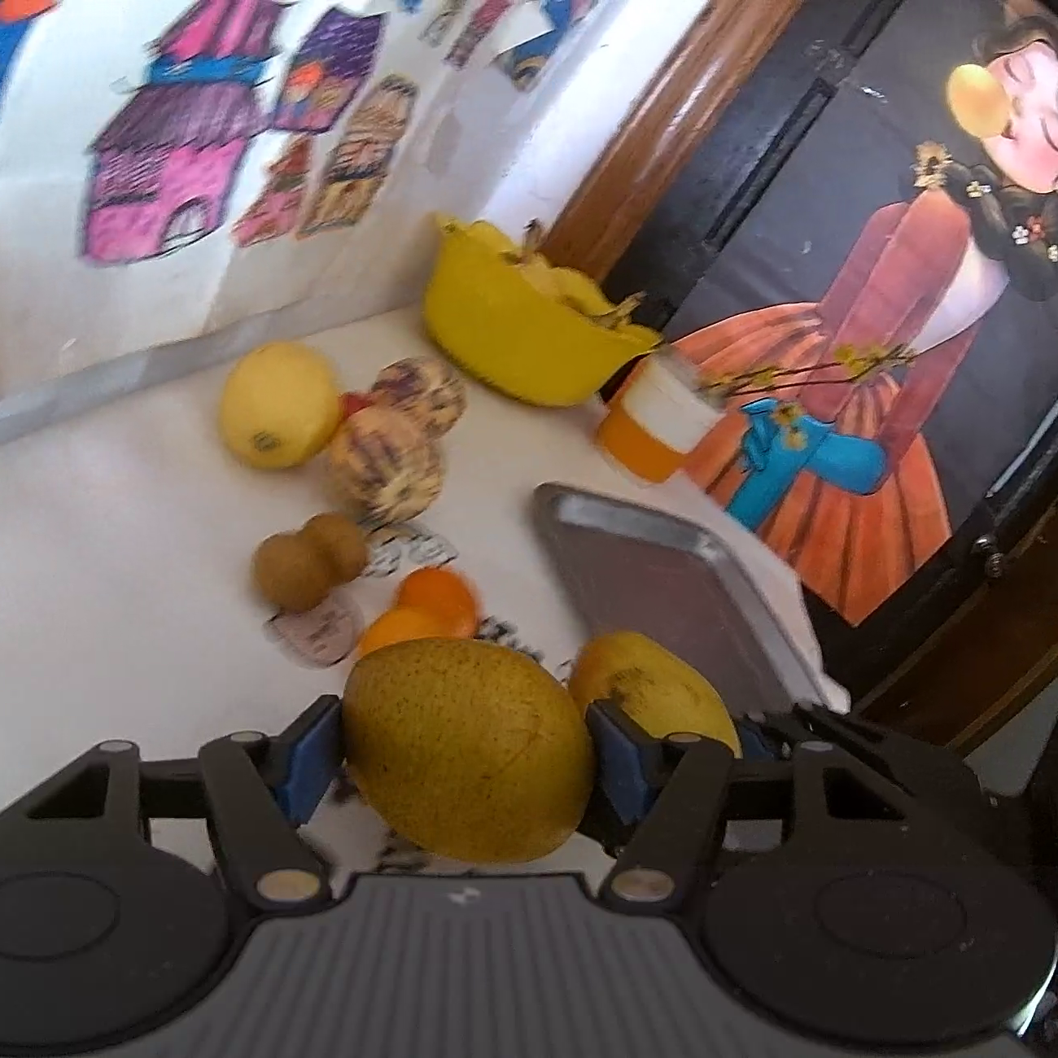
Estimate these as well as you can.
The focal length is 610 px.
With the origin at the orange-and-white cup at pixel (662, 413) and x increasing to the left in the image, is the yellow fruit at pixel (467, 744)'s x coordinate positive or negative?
positive
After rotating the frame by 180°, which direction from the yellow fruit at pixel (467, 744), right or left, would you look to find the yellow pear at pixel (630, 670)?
left
